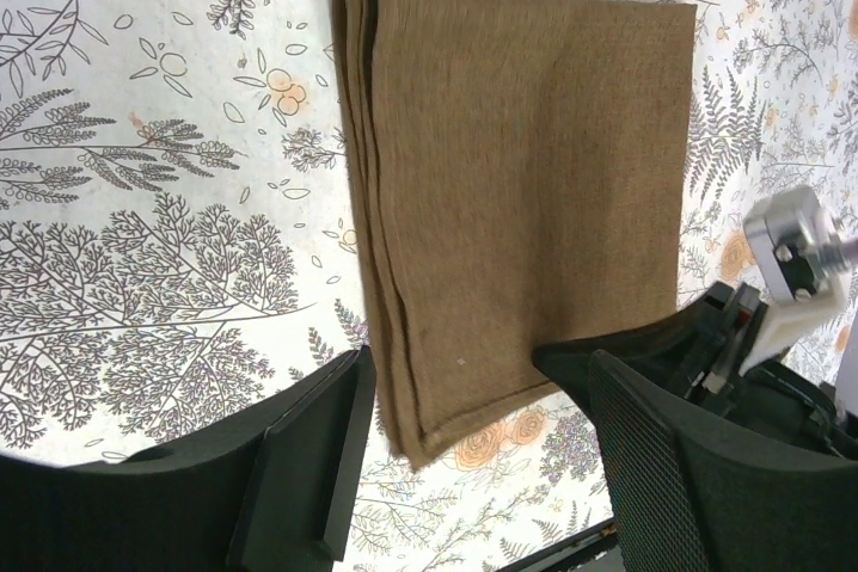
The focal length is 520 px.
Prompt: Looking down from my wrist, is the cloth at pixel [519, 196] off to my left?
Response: no

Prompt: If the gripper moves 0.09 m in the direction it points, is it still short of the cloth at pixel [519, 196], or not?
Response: yes

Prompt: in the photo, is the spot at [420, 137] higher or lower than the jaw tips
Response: higher

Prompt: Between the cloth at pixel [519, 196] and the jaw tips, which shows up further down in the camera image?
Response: the jaw tips

